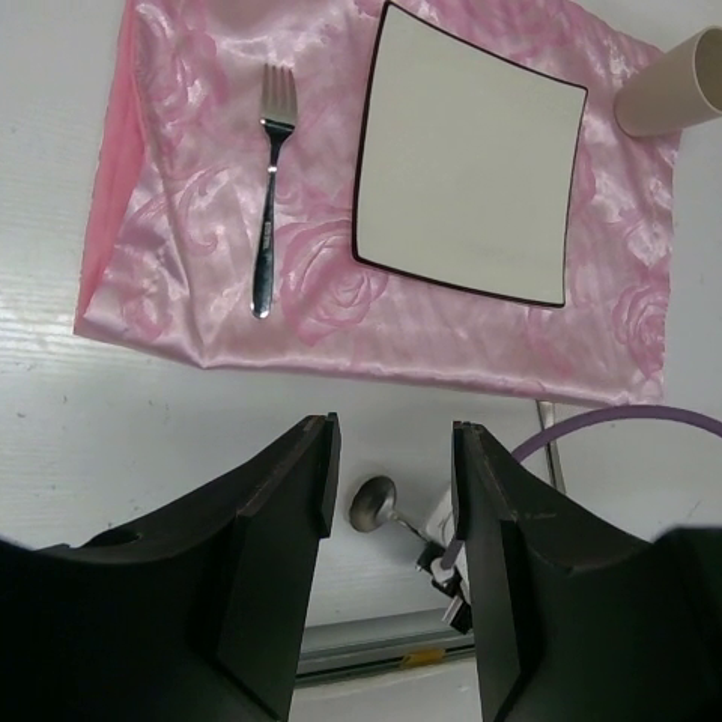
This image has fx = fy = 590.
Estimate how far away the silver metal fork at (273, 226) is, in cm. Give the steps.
Physical size ≈ 18.6 cm
Opposite edges: (269, 314), (281, 67)
Apparent size = √((281 − 269)² + (314 − 67)²) = 247 px
Depth = focal length × physical size / apparent size = 590 × 18.6 / 247 = 44.4 cm
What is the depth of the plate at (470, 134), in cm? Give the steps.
Physical size ≈ 21.5 cm
Opposite edges: (453, 286), (486, 51)
Apparent size = √((486 − 453)² + (286 − 51)²) = 237 px
Depth = focal length × physical size / apparent size = 590 × 21.5 / 237 = 53.5 cm
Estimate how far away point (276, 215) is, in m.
0.445
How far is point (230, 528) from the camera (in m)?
0.080
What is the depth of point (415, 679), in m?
0.501
